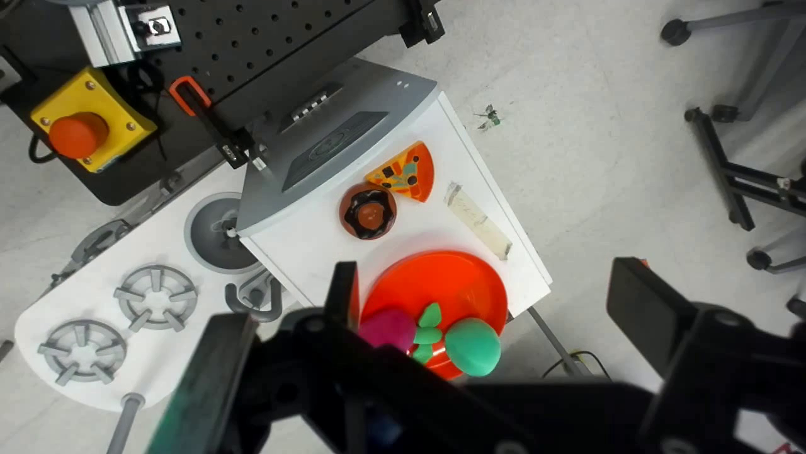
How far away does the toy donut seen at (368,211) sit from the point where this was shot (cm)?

46.7 cm

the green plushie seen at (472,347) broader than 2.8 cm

yes

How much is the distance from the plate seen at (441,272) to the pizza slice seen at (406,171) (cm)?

13.5 cm

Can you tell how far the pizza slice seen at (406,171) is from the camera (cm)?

47.1 cm

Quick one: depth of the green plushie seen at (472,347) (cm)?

53.2 cm

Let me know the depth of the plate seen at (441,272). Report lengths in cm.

54.0 cm

